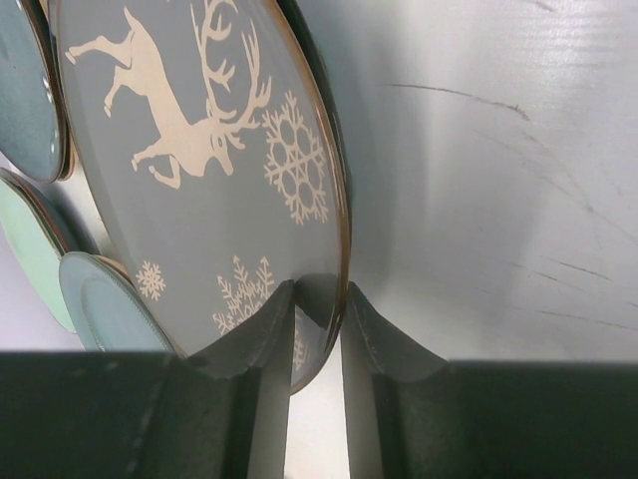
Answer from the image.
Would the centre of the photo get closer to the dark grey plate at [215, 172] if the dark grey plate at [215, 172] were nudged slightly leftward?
no
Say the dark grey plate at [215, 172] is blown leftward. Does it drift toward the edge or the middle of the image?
the edge
